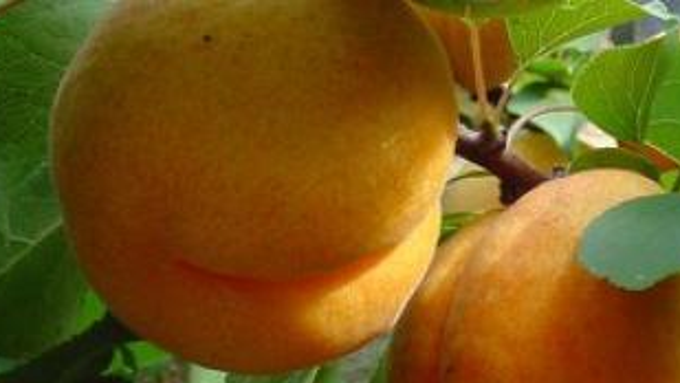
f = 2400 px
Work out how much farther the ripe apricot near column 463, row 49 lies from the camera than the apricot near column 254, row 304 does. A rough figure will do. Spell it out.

sixty-eight millimetres

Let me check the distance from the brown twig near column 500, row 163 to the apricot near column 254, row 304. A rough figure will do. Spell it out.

fifty-eight millimetres

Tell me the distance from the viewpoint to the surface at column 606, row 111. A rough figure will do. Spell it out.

three hundred sixty-two millimetres

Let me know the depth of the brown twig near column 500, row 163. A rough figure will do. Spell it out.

three hundred forty-four millimetres

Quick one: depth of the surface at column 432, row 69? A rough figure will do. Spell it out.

three hundred one millimetres

